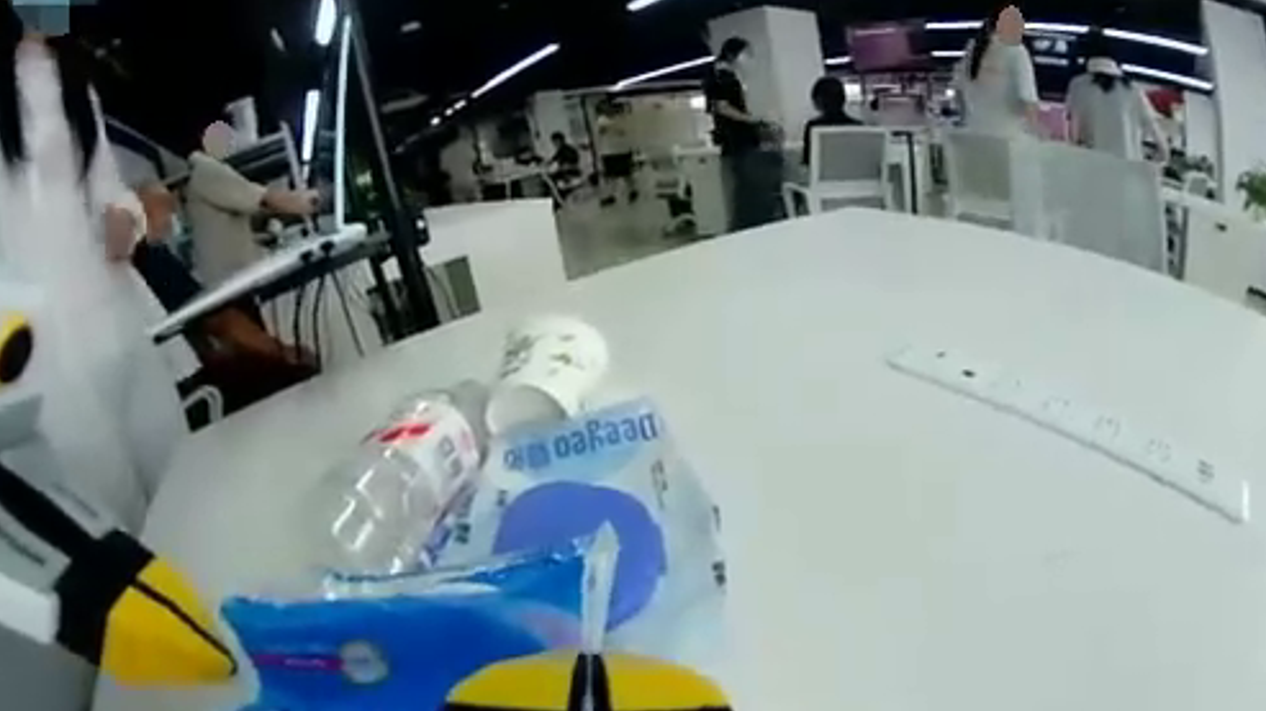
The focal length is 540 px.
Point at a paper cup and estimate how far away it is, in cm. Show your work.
Pixel: (553, 368)
Edge pixels: (502, 366), (590, 393)
Apparent size = sqrt((590 - 502)^2 + (393 - 366)^2) = 92 px
True size ≈ 5.6 cm
Depth = focal length * true size / apparent size = 540 * 5.6 / 92 = 32.9 cm
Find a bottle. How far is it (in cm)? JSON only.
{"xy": [378, 509], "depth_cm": 24.3}
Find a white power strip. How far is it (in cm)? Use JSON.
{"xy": [987, 381], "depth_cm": 29.9}
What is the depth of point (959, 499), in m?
0.218
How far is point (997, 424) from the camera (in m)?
0.257
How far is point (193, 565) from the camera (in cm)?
29.3
